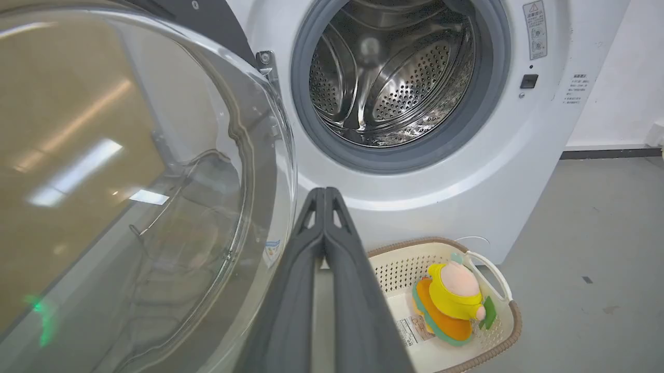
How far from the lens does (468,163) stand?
47.6 cm

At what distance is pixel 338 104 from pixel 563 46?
55.1 centimetres

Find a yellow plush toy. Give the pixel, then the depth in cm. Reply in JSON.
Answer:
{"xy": [456, 298], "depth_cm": 47.0}

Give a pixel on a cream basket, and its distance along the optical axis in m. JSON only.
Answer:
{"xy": [404, 267], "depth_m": 0.583}

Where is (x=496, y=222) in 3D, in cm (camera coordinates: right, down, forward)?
(36.0, 9.3, 54.0)

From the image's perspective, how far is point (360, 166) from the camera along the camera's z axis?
0.491 m

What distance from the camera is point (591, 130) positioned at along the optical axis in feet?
3.106

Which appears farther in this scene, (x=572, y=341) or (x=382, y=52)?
(x=382, y=52)

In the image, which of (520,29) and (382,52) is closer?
(520,29)

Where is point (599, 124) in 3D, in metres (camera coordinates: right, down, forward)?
(1.057, -0.220, 0.931)

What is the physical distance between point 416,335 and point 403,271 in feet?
0.437

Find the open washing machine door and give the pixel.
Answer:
(129, 181)

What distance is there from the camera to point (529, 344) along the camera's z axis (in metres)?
0.502

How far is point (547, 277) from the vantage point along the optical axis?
620mm

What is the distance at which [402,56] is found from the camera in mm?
706

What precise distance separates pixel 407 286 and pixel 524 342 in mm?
257

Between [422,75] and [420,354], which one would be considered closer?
[420,354]

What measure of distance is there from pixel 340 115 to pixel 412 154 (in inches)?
15.47

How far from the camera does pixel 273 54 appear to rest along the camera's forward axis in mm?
377

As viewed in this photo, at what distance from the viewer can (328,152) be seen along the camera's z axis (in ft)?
1.557
